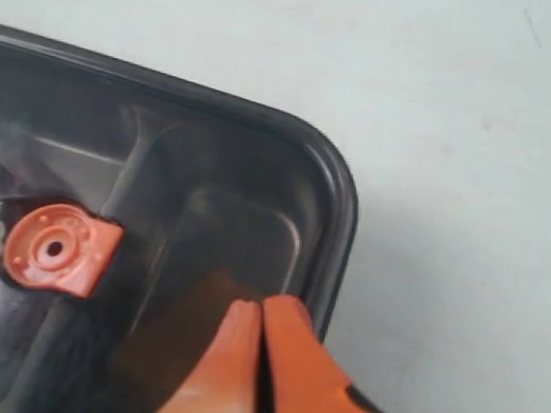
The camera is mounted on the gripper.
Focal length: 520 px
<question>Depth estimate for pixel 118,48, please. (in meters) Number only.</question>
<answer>0.291</answer>
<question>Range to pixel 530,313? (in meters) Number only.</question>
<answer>0.238</answer>
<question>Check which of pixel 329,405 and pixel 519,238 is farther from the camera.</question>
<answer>pixel 519,238</answer>
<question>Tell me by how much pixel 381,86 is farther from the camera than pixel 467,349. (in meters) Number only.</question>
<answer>0.050</answer>
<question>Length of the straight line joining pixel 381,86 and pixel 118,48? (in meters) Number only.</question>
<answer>0.147</answer>
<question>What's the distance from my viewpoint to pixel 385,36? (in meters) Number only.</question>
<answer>0.294</answer>
